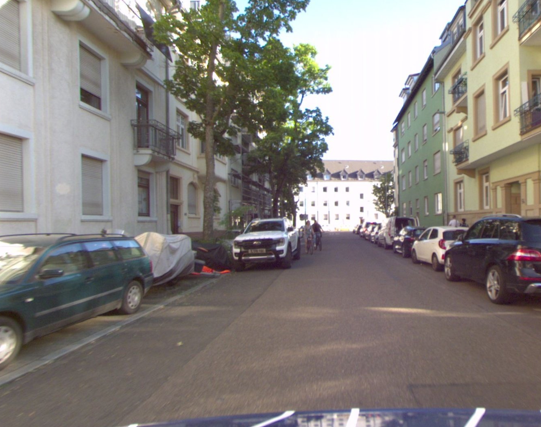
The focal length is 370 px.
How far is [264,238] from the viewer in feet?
42.7

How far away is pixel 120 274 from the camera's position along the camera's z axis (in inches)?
285

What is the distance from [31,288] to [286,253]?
820cm

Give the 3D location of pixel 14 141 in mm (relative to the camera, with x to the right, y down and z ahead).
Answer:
(-5800, -1676, 10532)

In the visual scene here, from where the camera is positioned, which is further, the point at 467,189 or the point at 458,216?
the point at 458,216

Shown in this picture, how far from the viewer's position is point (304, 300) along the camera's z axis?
27.1 feet

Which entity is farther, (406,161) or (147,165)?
(406,161)

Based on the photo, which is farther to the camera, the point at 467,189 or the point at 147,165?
the point at 467,189

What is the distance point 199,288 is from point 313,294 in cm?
348

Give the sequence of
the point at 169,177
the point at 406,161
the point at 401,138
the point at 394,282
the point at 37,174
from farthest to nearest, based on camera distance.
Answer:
1. the point at 401,138
2. the point at 406,161
3. the point at 169,177
4. the point at 37,174
5. the point at 394,282

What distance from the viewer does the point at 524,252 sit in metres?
5.47

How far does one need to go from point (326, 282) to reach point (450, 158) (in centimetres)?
1621

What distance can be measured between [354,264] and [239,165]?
704 inches

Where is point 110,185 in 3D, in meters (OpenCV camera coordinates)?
(-5.02, -0.90, 13.97)

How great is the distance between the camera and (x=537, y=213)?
11604 millimetres

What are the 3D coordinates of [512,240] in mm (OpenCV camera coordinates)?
(4321, 474, 5790)

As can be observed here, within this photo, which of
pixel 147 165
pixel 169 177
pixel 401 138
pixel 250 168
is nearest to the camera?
pixel 147 165

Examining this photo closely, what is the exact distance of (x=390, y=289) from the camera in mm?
8707

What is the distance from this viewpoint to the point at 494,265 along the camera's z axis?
6.23 meters

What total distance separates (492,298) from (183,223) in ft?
51.8

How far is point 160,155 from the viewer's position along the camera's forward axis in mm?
17420

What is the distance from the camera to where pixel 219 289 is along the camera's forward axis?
10.6 meters

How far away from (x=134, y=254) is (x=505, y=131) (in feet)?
41.8
